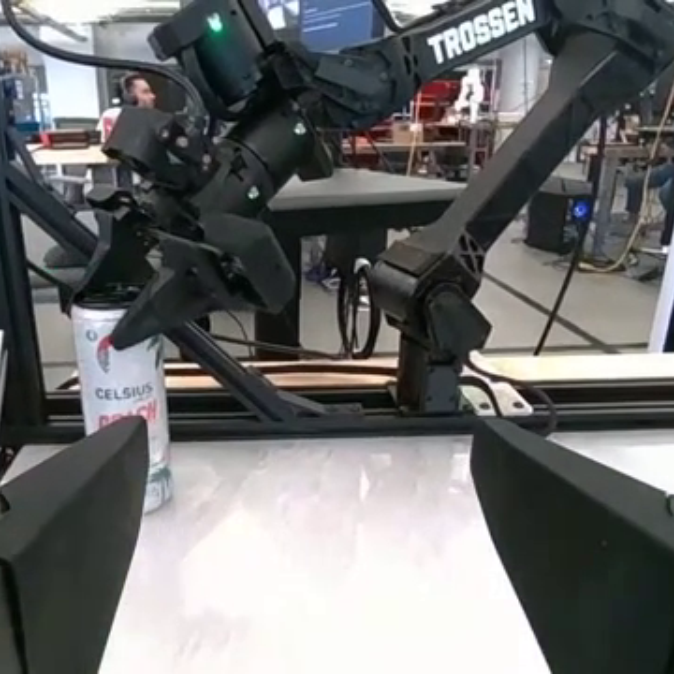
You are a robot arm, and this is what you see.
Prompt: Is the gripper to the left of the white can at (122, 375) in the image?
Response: No.

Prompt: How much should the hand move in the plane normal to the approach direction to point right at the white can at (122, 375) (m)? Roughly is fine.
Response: Go 0.10 m to the left and 0.11 m down.

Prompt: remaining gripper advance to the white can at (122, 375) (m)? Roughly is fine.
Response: Looks like 0.27 m.

